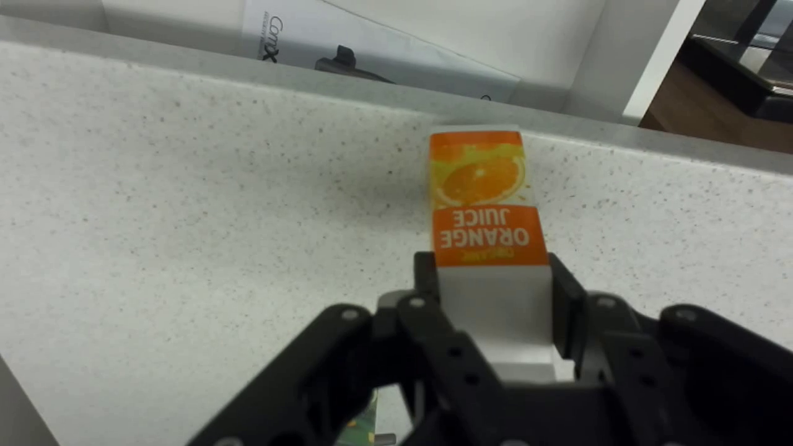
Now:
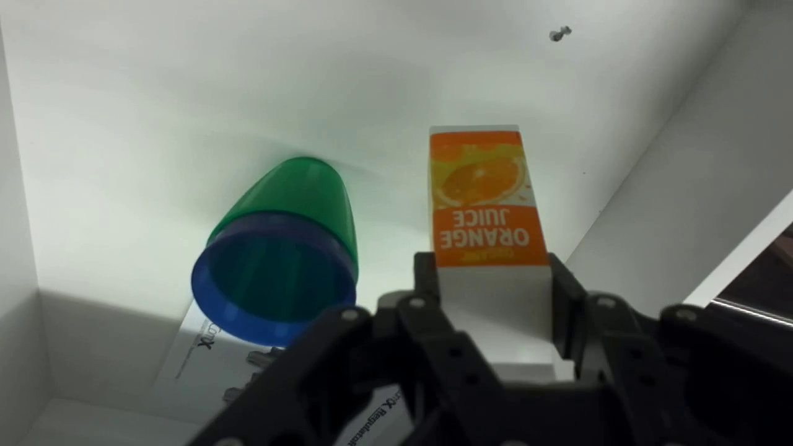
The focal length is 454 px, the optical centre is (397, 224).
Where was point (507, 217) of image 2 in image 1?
moved
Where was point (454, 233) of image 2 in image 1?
moved
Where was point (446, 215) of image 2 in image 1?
moved
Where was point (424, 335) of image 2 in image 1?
on the gripper
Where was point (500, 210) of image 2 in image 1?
moved
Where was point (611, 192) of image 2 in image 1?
out of view
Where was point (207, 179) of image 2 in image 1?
out of view
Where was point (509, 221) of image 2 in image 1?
moved
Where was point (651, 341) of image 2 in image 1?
on the gripper
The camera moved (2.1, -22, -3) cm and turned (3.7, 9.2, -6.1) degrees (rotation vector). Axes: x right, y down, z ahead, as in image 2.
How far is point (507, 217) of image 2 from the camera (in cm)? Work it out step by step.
Match in image 1: it moved, so can't triangulate
Estimated depth ≈ 16.8 cm
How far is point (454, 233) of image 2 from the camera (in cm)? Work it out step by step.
Match in image 1: it moved, so can't triangulate
Estimated depth ≈ 16.5 cm
